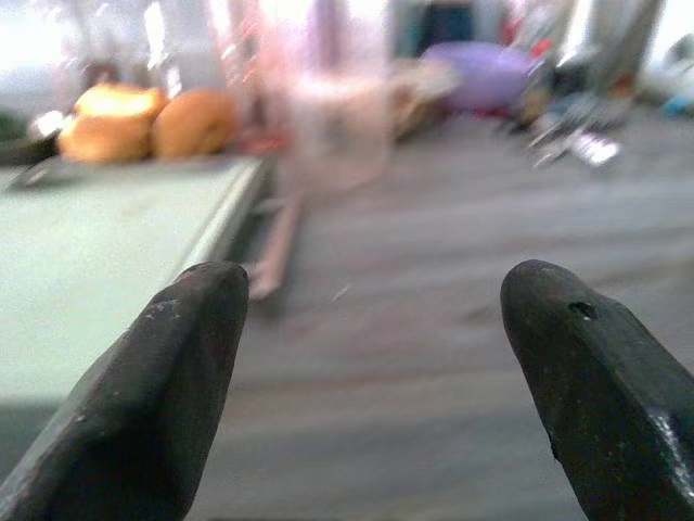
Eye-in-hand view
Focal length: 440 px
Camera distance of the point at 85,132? 0.41 metres
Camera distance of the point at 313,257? 0.27 metres
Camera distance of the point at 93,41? 0.60 metres
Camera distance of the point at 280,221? 0.30 metres
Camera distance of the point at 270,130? 0.46 metres
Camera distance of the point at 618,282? 0.23 metres
